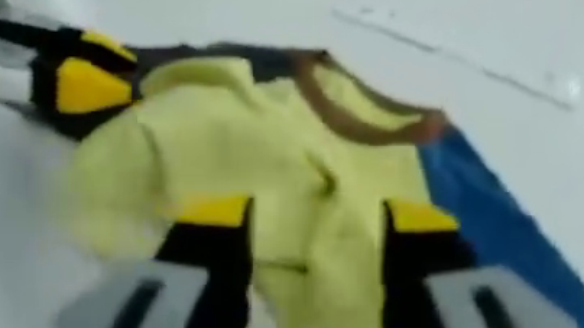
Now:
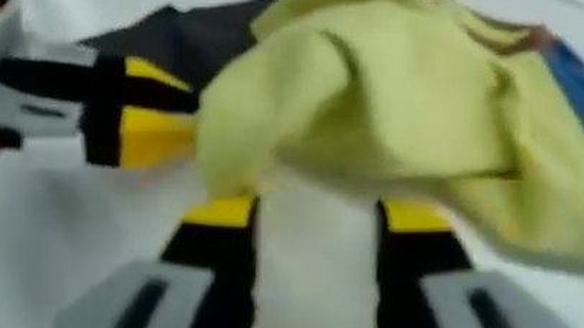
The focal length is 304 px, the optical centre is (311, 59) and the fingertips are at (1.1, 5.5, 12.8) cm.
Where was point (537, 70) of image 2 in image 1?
[405, 164]
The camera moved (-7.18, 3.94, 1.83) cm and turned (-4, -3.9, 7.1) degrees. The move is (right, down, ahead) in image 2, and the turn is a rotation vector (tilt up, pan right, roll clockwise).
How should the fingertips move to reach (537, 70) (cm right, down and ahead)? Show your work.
In image 1: (405, 164)
Lens distortion: too large to triangulate
Estimated depth ≈ 16.5 cm
Right of the camera ≈ 15.4 cm
Down from the camera ≈ 0.7 cm
From the fingertips = (right, down, depth) − fingertips = (15.4, 0.7, 16.5) − (1.1, 5.5, 12.8) = (14.3, -4.8, 3.7) cm
Would closing now pinch that exact spot? no
